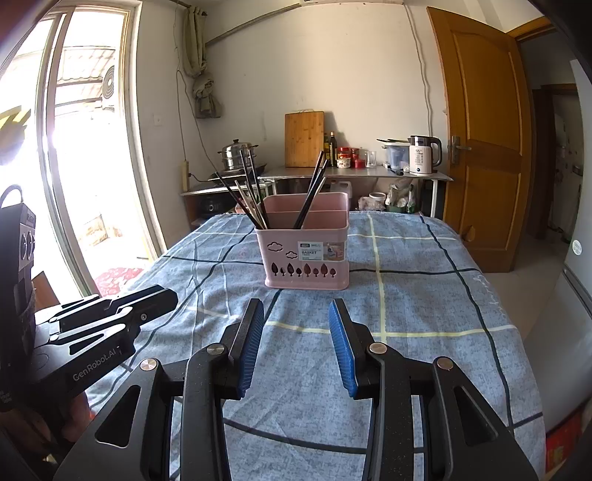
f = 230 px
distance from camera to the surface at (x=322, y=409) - 0.6 ft
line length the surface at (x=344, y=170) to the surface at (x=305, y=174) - 0.9 ft
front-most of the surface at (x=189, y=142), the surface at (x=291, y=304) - the surface at (x=291, y=304)
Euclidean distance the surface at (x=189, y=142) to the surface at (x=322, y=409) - 6.1 ft
